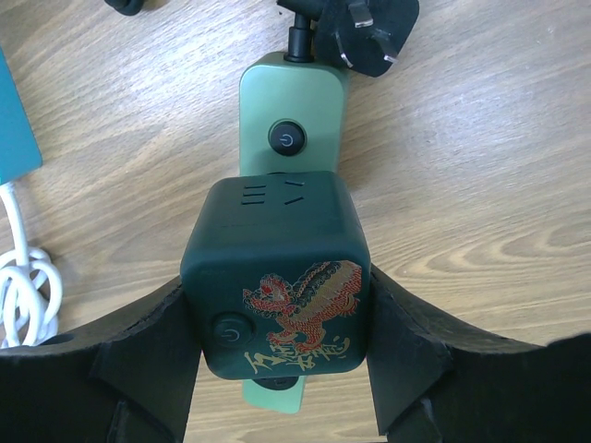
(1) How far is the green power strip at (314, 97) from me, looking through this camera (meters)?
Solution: 0.153 m
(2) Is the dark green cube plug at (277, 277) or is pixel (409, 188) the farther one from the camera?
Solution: pixel (409, 188)
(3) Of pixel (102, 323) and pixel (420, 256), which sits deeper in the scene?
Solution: pixel (420, 256)
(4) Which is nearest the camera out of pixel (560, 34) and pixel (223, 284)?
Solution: pixel (223, 284)
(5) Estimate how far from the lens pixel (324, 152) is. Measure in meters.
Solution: 0.165 m
